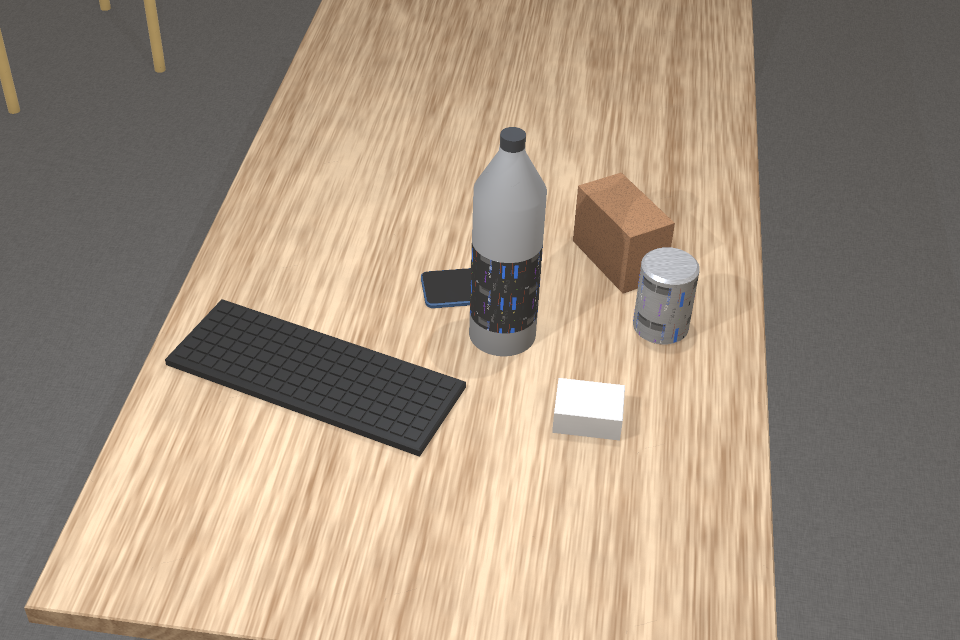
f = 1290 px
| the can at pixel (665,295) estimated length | 0.12 m |
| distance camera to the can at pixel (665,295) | 1.62 m |
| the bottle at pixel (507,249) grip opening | 0.08 m |
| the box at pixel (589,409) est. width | 0.08 m |
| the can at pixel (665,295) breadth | 0.07 m |
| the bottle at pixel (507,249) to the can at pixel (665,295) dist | 0.22 m |
